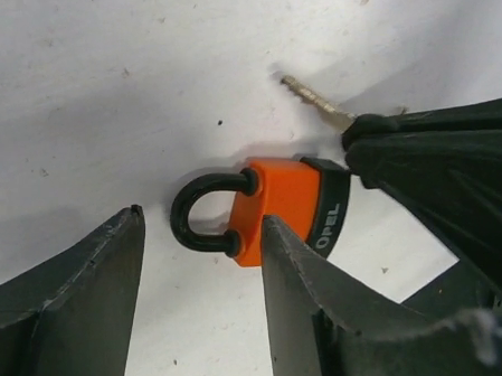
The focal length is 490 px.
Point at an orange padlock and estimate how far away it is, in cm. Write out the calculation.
Position in the image: (296, 189)
Endpoints: (259, 158), (259, 264)
Size in pixels = 264 - 158 = 106 px
Physical size ~ 4.2 cm
Depth = focal length * physical size / size in pixels = 490 * 4.2 / 106 = 19.4 cm
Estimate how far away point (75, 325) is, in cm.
8.3
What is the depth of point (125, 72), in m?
0.151
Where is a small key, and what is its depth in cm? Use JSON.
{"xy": [332, 115], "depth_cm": 20.2}
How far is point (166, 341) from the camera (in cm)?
20.3
